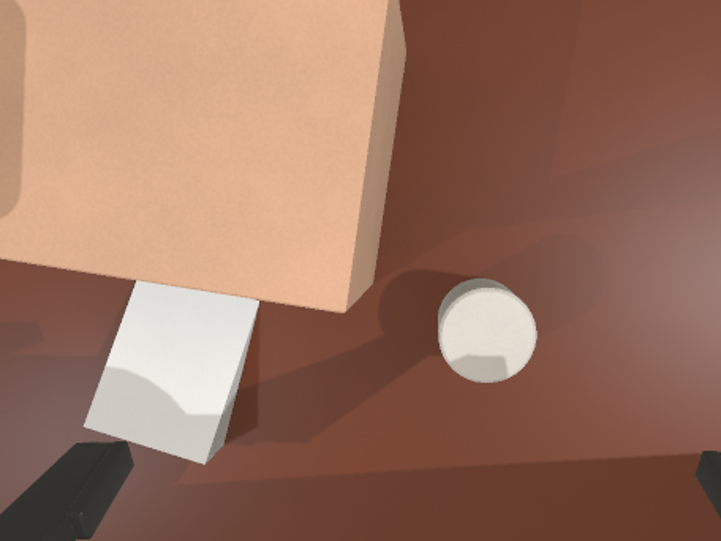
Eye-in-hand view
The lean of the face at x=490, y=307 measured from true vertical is 90 deg.
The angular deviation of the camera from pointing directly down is 8 deg.
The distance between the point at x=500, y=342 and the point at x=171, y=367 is 10 cm.
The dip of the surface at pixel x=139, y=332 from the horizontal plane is 18 deg.
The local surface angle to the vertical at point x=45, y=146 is 90 deg.
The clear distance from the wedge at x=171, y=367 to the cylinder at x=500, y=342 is 6 cm.
